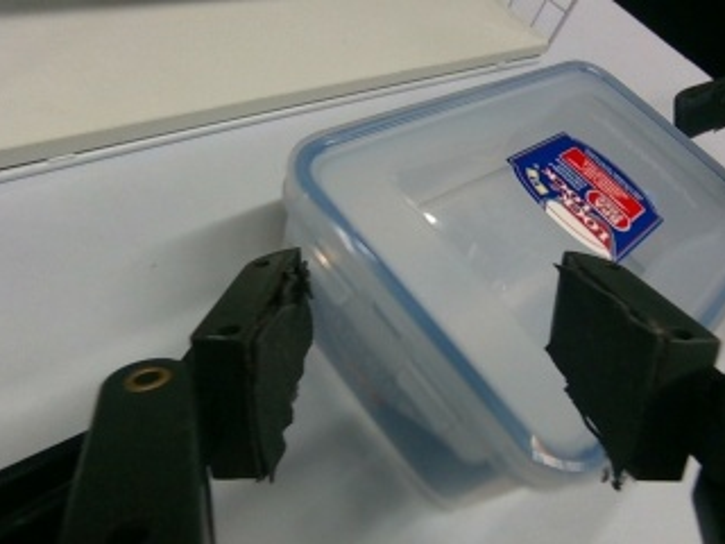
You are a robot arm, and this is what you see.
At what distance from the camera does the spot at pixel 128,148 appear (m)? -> 0.214
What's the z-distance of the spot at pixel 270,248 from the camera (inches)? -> 8.2
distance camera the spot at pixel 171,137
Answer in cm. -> 22.4
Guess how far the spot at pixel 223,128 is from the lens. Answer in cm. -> 23.7
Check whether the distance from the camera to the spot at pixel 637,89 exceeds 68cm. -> no
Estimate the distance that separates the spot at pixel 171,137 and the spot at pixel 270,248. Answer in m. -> 0.071
